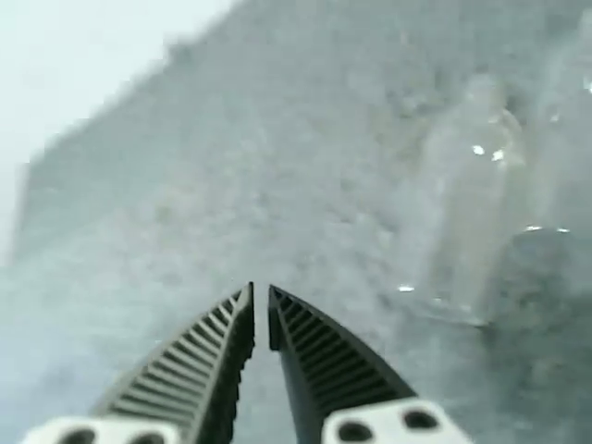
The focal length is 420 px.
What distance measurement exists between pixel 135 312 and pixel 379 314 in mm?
169

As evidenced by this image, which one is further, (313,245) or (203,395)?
(313,245)

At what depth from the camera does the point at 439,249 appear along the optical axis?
18.9 cm

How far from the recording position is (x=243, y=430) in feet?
0.666

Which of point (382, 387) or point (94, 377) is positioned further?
point (94, 377)

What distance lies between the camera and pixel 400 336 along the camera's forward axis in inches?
7.27

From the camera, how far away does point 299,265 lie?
225mm

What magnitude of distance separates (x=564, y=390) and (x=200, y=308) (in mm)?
182

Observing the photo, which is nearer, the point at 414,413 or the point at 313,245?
the point at 414,413

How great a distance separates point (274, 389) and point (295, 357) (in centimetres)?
12.0

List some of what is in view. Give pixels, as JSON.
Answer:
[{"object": "clear bottle", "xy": [462, 217]}]

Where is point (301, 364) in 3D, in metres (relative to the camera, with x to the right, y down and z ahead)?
(0.001, 0.030, 0.091)

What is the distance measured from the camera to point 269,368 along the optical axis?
20.7cm

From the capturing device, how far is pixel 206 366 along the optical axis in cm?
8.9

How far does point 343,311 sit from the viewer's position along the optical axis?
0.662 ft

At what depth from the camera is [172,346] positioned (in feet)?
0.316

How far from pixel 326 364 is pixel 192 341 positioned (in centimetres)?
3.2

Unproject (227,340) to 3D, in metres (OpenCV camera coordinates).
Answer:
(-0.016, 0.027, 0.098)
